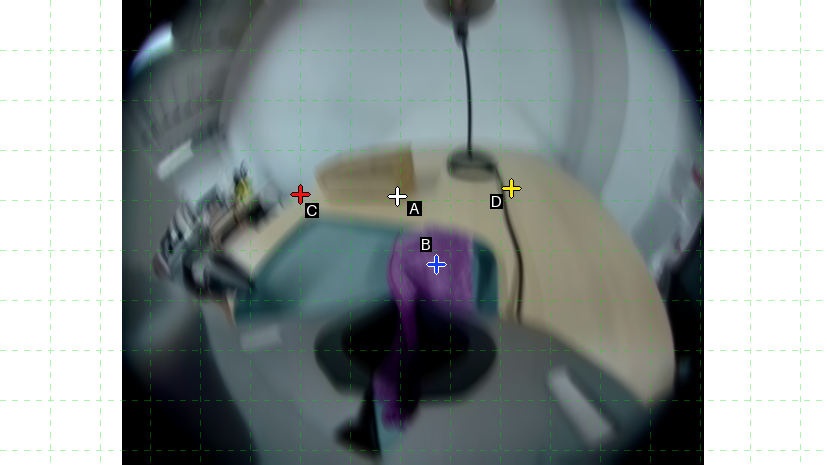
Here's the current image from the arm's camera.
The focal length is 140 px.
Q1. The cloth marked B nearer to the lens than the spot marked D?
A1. Yes.

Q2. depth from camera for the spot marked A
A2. 26.8 cm.

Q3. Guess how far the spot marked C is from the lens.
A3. 42.7 cm.

